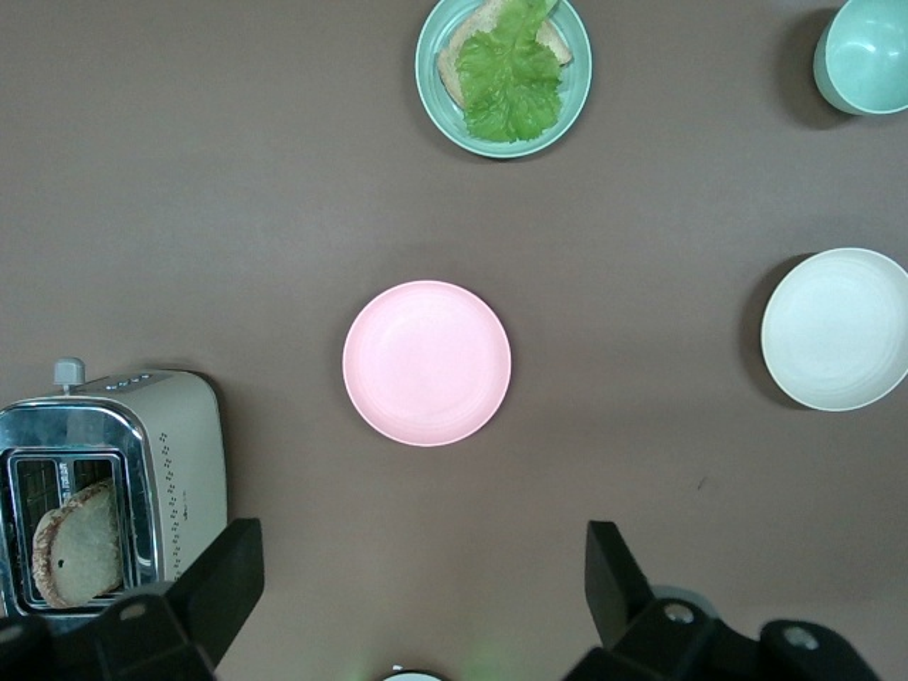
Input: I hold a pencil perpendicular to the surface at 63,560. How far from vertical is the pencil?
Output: 64°
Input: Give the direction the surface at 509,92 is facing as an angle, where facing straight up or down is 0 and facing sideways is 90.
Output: 13°
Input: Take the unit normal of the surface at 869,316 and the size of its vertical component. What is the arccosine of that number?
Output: 3°
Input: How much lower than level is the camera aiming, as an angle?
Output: 84°
